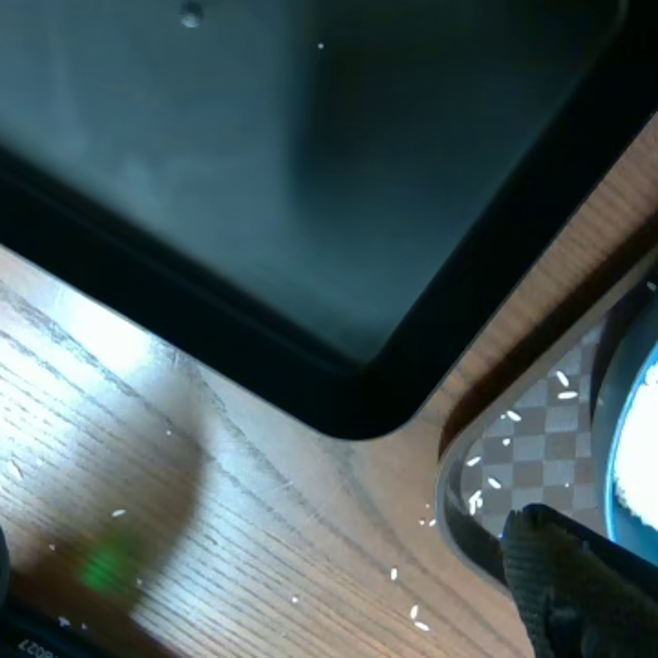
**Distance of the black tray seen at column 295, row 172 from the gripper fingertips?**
152 millimetres

